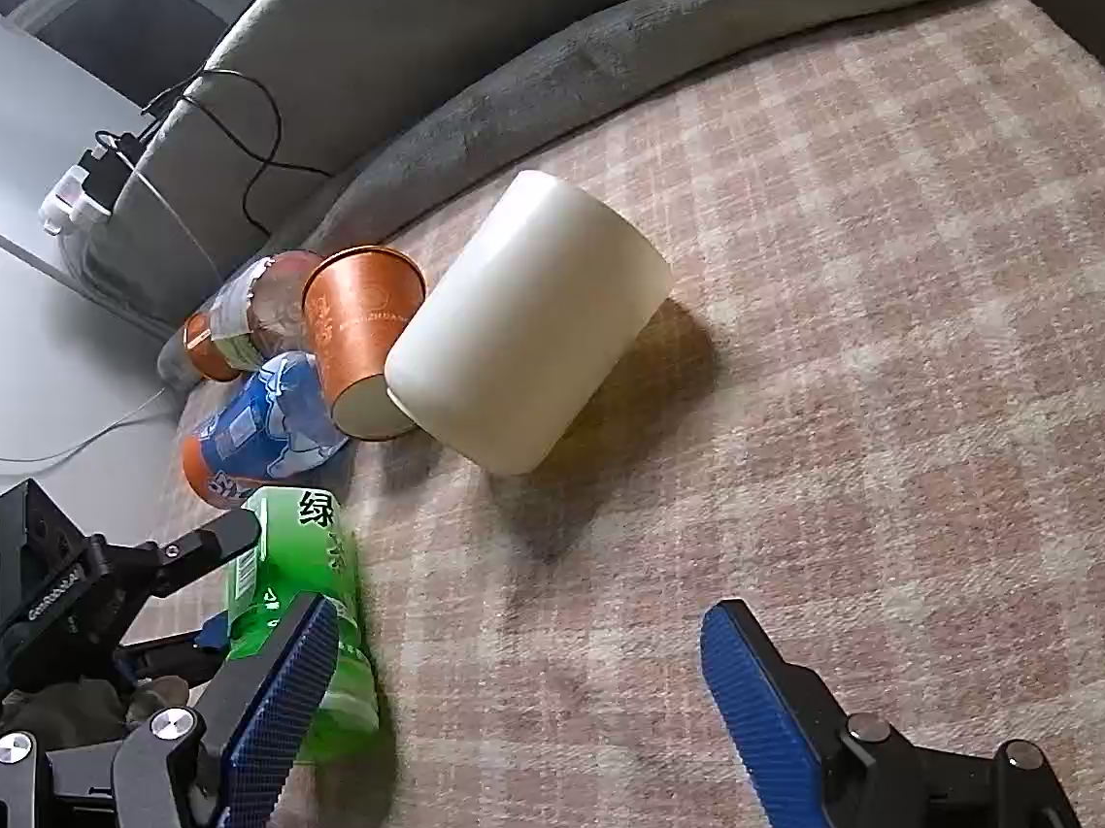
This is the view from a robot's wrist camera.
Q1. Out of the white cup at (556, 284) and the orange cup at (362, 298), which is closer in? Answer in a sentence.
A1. Comparing the white cup at (556, 284) with the orange cup at (362, 298), the nearer to the camera is the white cup.

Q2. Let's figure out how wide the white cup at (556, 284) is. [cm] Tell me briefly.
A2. Measured across, the white cup at (556, 284) comes to 6.5cm.

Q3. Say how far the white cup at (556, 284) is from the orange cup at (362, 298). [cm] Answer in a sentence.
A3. The orange cup at (362, 298) lies at a distance from the white cup at (556, 284) of about 13.2cm.

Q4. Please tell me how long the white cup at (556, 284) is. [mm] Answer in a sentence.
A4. Judging from the image, the white cup at (556, 284) is about 94mm long.

